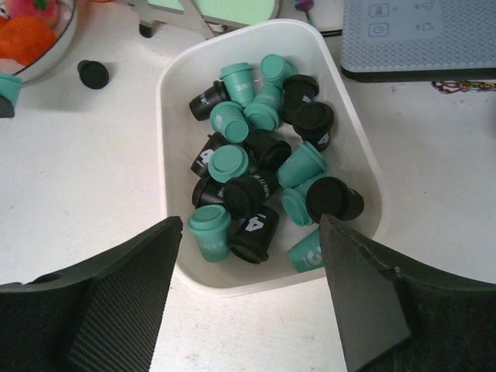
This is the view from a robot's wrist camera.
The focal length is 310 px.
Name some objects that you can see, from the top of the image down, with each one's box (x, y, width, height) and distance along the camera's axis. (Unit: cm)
- gray electronic device: [341, 0, 155, 82], 27.0 cm
- white bowl: [0, 0, 78, 82], 42.5 cm
- orange toy fruit: [0, 16, 57, 50], 41.4 cm
- white plastic bin: [157, 19, 232, 277], 25.2 cm
- teal toy cup: [260, 54, 38, 35], 28.9 cm
- teal toy cup: [220, 63, 36, 45], 30.3 cm
- teal toy cup: [0, 73, 23, 35], 30.5 cm
- teal toy cup: [253, 85, 29, 27], 29.6 cm
- teal toy cup: [210, 102, 40, 41], 28.4 cm
- teal toy cup: [244, 102, 37, 29], 28.8 cm
- teal toy cup: [277, 141, 50, 47], 25.6 cm
- teal toy cup: [208, 145, 41, 38], 26.1 cm
- teal toy cup: [281, 172, 48, 54], 24.8 cm
- teal toy cup: [188, 205, 44, 58], 23.7 cm
- teal toy cup: [288, 229, 36, 44], 23.1 cm

